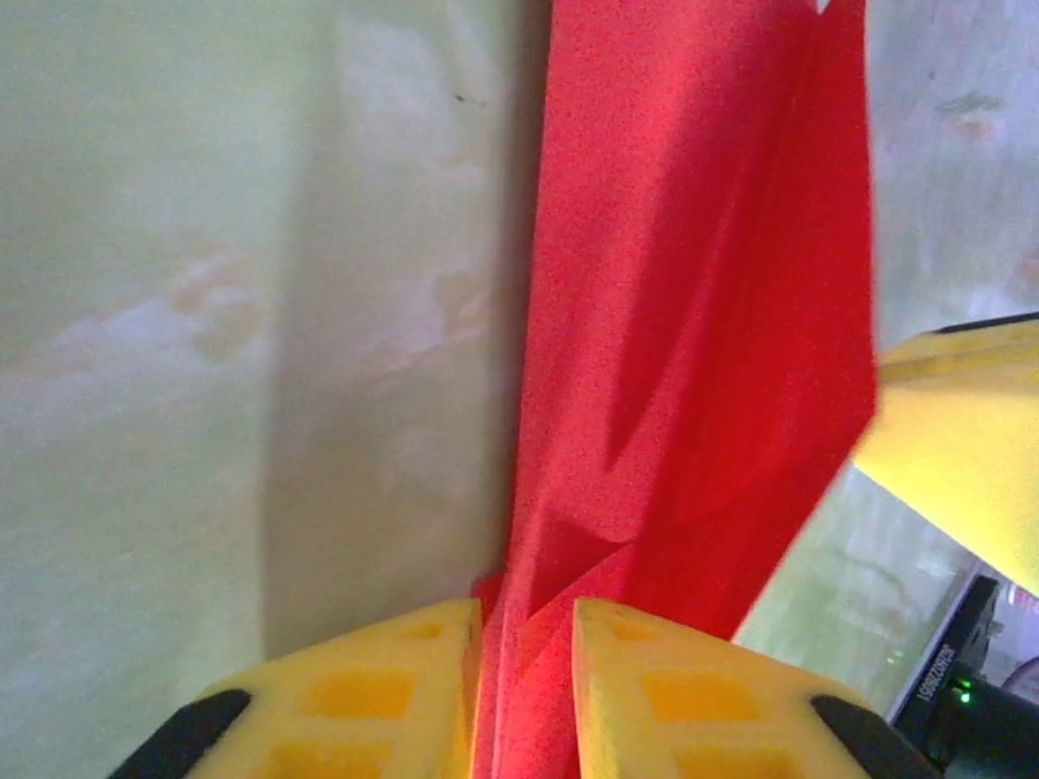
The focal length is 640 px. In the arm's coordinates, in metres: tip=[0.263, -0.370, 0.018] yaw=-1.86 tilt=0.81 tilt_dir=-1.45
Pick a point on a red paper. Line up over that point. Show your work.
Red paper: at (698, 372)
Where the gripper would land: (510, 579)
Error right in the picture ≈ 0.045 m
Error up in the picture ≈ 0.026 m
Picture right, in the arm's axes = (cos(yaw), sin(yaw)) = (cos(-1.86), sin(-1.86)) = (-0.285, -0.958)
Picture up, in the arm's axes = (-sin(yaw), cos(yaw)) = (0.958, -0.285)
Move = error right · picture right + error up · picture up = 0.045 · (-0.285, -0.958) + 0.026 · (0.958, -0.285) = (0.012, -0.051) m
Goal = tip + move = (0.263, -0.370) + (0.012, -0.051) = (0.275, -0.421) m
Distance to move = √(0.012² + (-0.051)²) = 0.052 m
Lined up to begin with (within 0.02 m)? 0.052 ≥ 0.02, so no
